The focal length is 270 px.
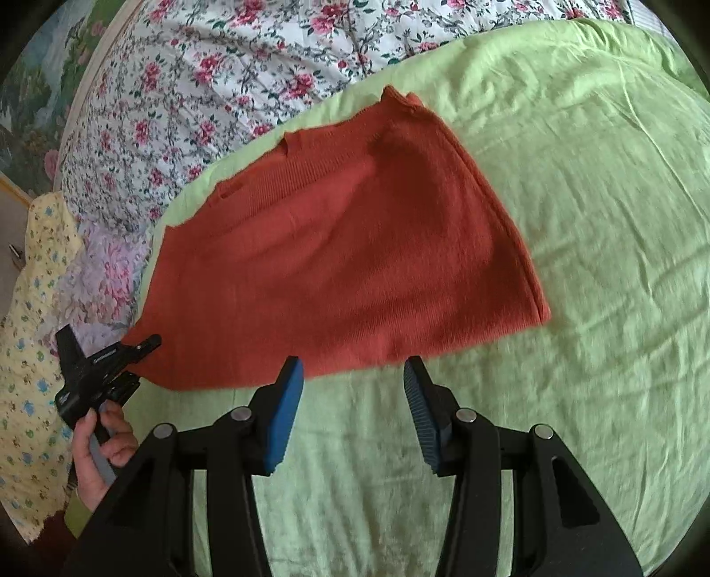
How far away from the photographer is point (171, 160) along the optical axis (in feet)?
1.242

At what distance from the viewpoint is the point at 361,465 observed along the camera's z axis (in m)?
0.160

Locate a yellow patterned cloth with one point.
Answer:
(31, 355)

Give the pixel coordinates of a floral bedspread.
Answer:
(222, 67)

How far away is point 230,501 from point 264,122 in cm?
43.9

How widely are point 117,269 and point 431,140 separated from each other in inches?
25.60

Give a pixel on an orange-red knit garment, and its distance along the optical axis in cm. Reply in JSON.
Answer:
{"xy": [346, 258], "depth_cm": 22.0}

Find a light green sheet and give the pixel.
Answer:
[599, 222]

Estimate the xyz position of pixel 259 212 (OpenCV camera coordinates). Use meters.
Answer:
(-0.113, -0.094, 0.308)

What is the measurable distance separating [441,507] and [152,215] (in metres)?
0.694

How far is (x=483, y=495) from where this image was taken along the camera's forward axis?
4.3 cm

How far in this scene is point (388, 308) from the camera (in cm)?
18.3

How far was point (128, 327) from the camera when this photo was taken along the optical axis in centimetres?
47.0

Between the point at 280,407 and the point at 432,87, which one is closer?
the point at 280,407

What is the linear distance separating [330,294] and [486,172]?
0.161 metres

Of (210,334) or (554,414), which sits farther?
(210,334)

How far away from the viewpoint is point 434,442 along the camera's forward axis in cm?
6.8

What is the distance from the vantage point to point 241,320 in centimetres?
26.5

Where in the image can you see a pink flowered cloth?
(102, 275)

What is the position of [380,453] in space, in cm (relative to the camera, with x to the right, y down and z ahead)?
(1.8, 10.8, 15.7)

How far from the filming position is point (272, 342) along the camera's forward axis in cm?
23.4

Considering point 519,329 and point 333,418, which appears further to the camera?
point 333,418
